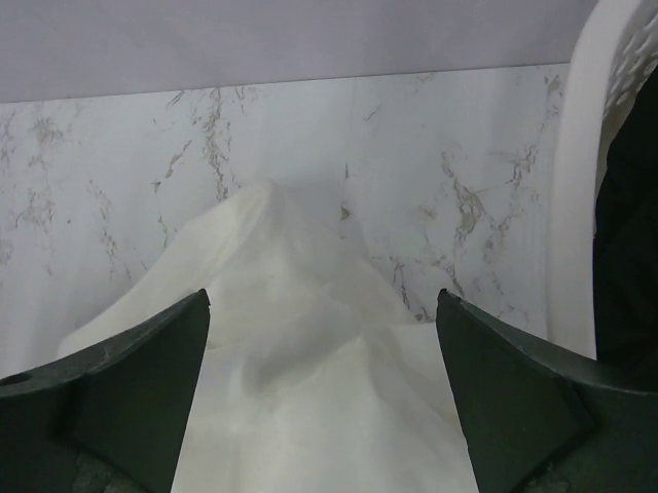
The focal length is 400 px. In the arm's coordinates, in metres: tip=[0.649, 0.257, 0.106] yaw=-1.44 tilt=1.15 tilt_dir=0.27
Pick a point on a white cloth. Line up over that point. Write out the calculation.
White cloth: pixel (323, 395)
Spot straight below the gripper: (364, 320)
Error right in the image ≈ -0.022 m
Error up in the image ≈ -0.039 m
Image right, in the arm's axes = (cos(yaw), sin(yaw)) = (cos(-1.44), sin(-1.44)) = (0.130, -0.991)
Image up, in the arm's axes = (-sin(yaw), cos(yaw)) = (0.991, 0.130)
Move = error right · image right + error up · image up = -0.022 · (0.130, -0.991) + (-0.039) · (0.991, 0.130) = (-0.042, 0.017) m
Goal = tip + move = (0.649, 0.257) + (-0.042, 0.017) = (0.607, 0.274) m
Length of the move = √((-0.042)² + 0.017²) = 0.045 m
Already lined up (within 0.02 m)? 0.045 ≥ 0.02, so no
